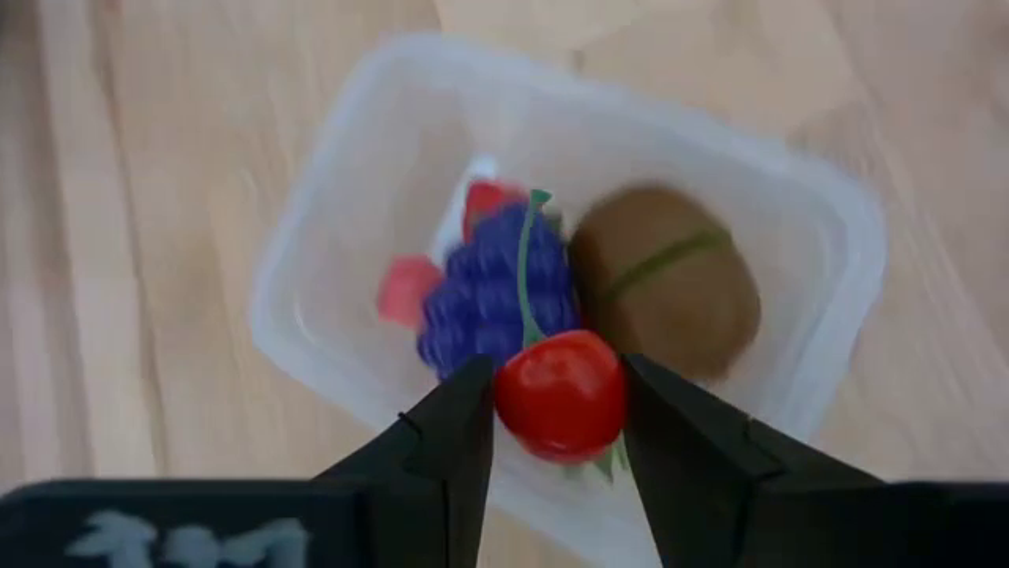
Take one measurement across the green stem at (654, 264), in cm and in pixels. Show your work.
True size: about 3.9 cm
Opposite edges: (602, 292), (723, 230)
Size in pixels = sqrt((723 - 602)^2 + (292 - 230)^2) = 136 px
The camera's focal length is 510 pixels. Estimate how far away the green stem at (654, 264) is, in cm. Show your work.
Distance from the camera = focal length * true size / size in pixels = 510 * 3.9 / 136 = 14.6 cm
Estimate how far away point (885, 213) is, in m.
0.173
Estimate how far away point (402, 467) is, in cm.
6.0
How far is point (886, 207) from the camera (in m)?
0.173
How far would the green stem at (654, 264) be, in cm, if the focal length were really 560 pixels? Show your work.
Distance from the camera = focal length * true size / size in pixels = 560 * 3.9 / 136 = 16.1 cm
